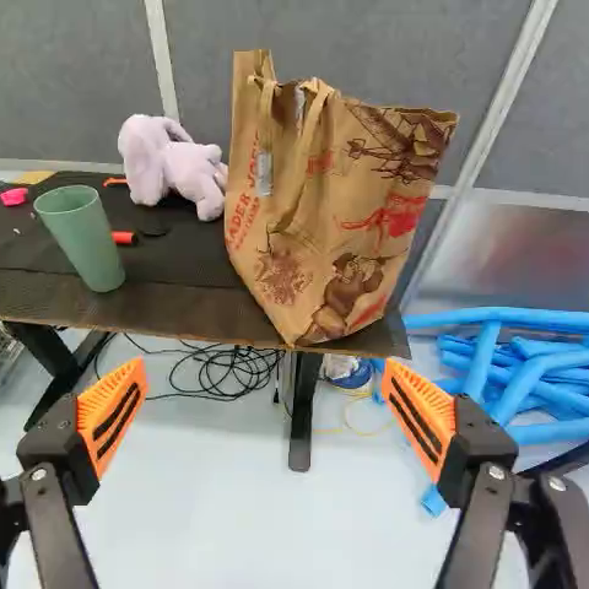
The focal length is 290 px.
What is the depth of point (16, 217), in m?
0.713
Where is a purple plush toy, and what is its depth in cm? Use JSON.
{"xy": [172, 167], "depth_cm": 68.3}
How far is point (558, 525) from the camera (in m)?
0.087
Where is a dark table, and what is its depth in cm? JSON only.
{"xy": [169, 300], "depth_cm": 53.0}
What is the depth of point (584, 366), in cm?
105.8
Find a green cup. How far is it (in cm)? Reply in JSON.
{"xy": [82, 239], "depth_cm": 45.6}
